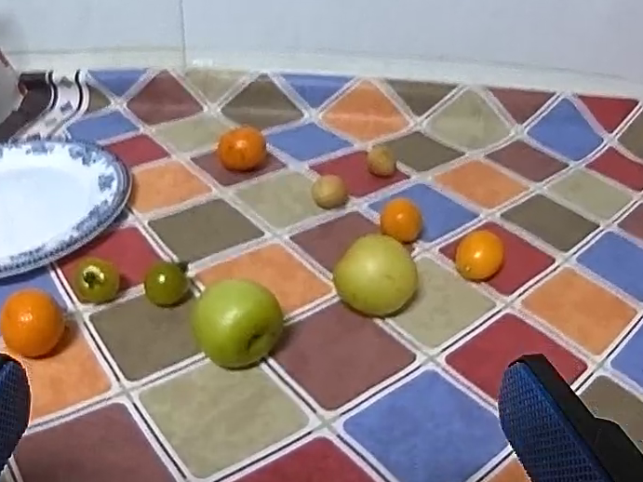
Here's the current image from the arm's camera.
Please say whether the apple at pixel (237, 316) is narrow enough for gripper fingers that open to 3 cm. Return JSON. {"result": false}
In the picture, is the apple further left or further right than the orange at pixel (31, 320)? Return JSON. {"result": "right"}
